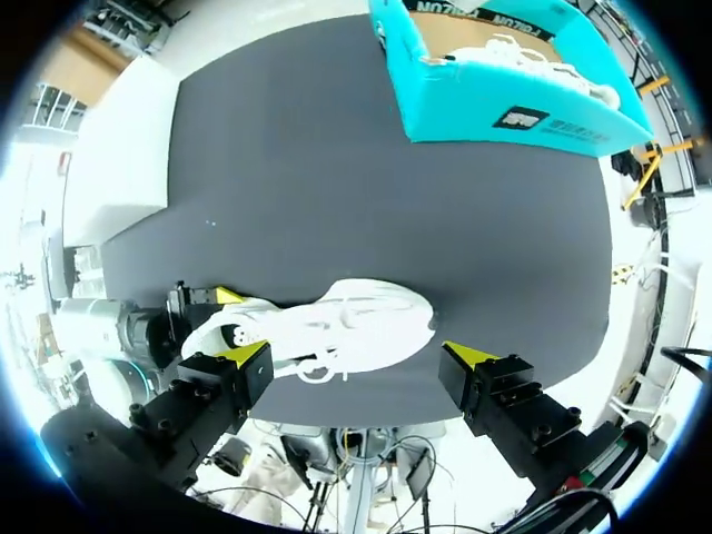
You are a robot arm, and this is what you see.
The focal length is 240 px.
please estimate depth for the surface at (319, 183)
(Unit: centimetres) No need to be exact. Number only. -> 28
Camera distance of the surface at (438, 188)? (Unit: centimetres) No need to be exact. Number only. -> 27
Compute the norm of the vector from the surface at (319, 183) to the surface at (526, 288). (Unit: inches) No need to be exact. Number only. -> 12
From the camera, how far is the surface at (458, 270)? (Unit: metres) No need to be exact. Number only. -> 0.27
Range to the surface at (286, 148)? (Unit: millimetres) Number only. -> 280
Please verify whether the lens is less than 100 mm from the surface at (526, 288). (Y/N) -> N
